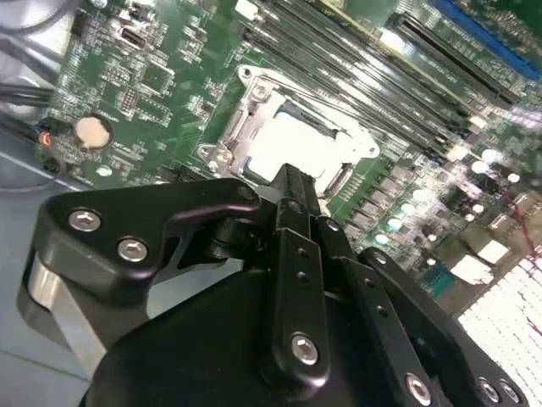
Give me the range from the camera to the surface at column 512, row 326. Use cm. 20.6 cm.
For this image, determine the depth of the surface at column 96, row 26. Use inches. 7.4 in.
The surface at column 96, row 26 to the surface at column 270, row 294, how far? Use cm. 19.0 cm.
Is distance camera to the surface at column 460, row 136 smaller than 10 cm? No.
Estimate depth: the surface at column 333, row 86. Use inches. 7.9 in.
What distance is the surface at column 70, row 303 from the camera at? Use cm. 6.7 cm.
